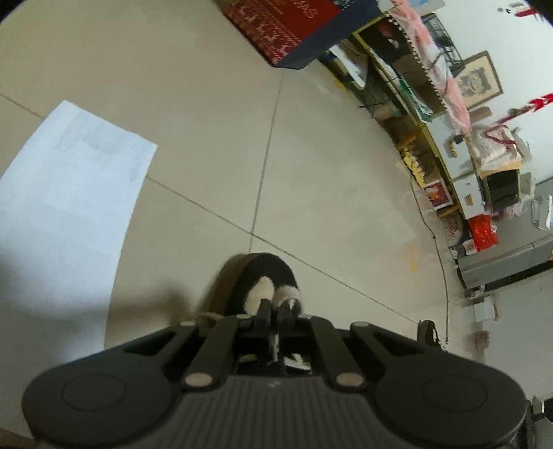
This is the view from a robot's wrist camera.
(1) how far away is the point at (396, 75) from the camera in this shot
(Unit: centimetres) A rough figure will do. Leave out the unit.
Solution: 80
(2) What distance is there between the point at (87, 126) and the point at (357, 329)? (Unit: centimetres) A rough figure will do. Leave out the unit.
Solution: 27
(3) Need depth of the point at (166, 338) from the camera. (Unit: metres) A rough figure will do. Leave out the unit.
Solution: 0.08
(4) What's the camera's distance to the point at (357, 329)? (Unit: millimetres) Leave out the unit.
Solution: 92
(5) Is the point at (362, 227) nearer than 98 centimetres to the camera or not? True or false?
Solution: True.
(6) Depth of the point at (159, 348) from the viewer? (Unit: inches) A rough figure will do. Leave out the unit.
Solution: 3
